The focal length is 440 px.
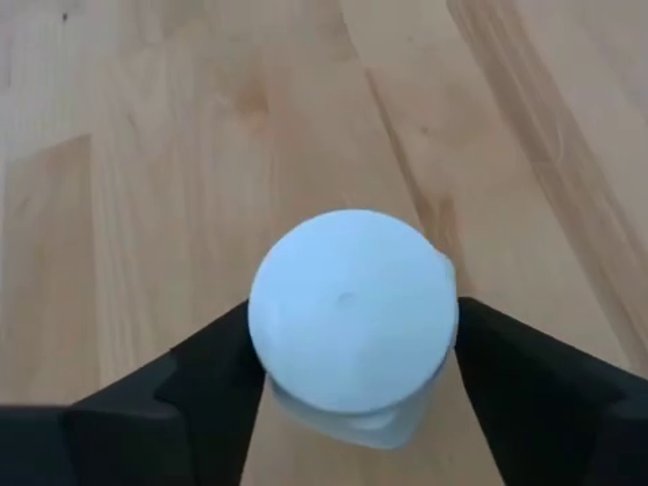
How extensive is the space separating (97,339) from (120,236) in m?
0.05

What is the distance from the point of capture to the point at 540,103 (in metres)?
0.18

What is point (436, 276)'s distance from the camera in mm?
83

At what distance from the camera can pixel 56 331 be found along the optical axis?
183 mm

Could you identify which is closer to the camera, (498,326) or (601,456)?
(601,456)

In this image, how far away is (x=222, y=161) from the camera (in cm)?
19.9

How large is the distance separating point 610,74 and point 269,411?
0.19m

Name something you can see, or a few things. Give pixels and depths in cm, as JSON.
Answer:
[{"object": "white cap", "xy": [348, 324], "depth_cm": 8.0}]

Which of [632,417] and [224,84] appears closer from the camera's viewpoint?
[632,417]

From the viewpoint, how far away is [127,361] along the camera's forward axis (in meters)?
0.17

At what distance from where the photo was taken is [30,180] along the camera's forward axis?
0.714ft

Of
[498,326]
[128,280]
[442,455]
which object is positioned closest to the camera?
[498,326]

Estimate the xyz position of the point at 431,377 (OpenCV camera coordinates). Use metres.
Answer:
(0.019, 0.024, 0.078)

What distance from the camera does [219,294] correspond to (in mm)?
175

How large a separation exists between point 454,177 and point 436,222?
0.067 ft

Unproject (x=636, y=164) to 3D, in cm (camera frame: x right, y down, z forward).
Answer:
(11.6, -2.9, 16.2)

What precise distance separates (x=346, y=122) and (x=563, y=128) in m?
0.09

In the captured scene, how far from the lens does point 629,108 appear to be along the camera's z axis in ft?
0.56
